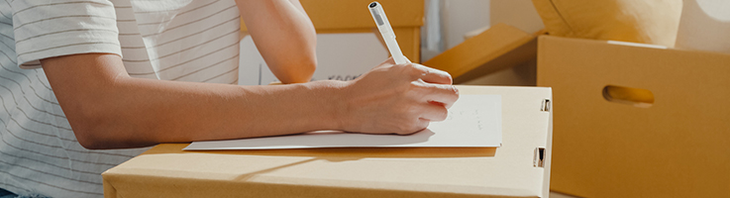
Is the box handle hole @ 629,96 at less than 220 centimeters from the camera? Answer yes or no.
Yes.
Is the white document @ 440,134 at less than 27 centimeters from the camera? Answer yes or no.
No.
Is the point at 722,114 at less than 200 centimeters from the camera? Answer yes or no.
Yes.
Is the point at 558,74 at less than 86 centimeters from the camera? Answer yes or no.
No.
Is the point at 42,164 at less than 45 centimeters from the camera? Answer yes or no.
No.
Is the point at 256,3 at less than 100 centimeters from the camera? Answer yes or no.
Yes.
